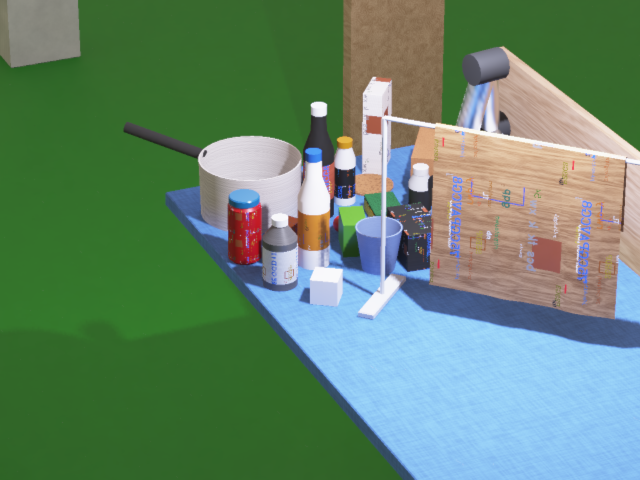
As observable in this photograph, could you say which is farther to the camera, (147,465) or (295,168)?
(147,465)

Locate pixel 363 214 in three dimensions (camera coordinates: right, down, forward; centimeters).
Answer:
(8.2, -4.8, 474.1)

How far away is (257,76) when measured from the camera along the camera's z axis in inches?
295.56

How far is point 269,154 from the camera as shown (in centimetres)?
494.3

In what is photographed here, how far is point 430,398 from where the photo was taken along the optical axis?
4.275 metres

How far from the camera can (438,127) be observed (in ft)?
14.358

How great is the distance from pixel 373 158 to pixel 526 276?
68.9 cm

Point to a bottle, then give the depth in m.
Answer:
(344, 172), 4.889 m

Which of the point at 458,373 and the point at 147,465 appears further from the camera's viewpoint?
the point at 147,465

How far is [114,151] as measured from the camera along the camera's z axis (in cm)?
704.3

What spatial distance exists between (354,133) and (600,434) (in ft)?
6.976

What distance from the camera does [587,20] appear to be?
7.898 meters

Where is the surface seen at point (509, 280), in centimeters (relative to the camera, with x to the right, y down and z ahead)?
(33.5, 7.2, 444.2)

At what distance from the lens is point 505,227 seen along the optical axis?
440.2 centimetres

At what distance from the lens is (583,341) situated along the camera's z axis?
14.595ft

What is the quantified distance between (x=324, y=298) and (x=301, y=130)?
264.5 centimetres

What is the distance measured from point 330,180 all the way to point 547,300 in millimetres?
599

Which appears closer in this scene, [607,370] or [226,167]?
[607,370]
